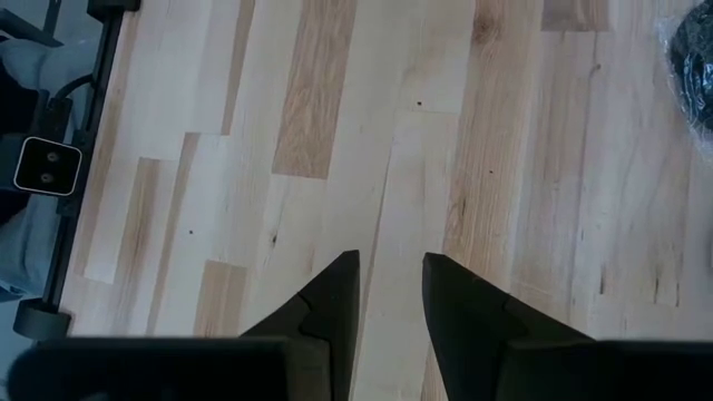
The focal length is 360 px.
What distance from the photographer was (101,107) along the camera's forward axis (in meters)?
0.331

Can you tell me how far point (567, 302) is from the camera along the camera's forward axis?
21.4 cm

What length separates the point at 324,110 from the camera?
27.1cm

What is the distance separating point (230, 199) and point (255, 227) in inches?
1.27

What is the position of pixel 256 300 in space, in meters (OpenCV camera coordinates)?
(-0.075, 0.073, 0.268)

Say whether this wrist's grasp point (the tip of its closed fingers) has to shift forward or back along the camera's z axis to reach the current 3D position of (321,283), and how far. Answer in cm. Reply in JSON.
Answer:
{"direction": "back", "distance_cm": 2.9}

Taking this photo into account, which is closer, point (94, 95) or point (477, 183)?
point (477, 183)

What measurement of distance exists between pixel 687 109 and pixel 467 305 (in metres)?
0.229

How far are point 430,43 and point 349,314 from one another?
0.230m

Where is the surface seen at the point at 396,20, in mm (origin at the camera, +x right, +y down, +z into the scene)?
(28, -133, 264)

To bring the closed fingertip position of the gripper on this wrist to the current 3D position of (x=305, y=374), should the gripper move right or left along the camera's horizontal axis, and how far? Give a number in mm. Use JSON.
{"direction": "left", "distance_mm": 17}

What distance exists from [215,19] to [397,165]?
8.16 inches

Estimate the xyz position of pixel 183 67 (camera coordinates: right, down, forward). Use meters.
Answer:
(-0.152, -0.117, 0.312)

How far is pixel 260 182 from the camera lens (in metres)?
0.279

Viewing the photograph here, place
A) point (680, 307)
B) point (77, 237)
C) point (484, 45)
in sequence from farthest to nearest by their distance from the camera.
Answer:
1. point (77, 237)
2. point (484, 45)
3. point (680, 307)

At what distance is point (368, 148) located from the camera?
0.259 meters

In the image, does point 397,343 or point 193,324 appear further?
point 193,324

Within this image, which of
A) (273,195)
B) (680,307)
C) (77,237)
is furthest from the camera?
(77,237)

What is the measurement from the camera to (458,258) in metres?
0.233

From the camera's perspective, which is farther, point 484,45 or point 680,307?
point 484,45

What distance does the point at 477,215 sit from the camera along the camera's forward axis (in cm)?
23.3

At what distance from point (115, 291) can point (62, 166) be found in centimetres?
11.5

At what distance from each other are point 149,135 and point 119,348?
32.8 centimetres

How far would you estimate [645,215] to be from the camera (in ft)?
0.683

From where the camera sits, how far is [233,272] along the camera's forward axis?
0.276 metres

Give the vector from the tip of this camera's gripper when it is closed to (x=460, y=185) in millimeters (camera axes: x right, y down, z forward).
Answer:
(57, -29, 129)

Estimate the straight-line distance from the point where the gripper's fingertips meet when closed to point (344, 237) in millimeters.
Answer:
148
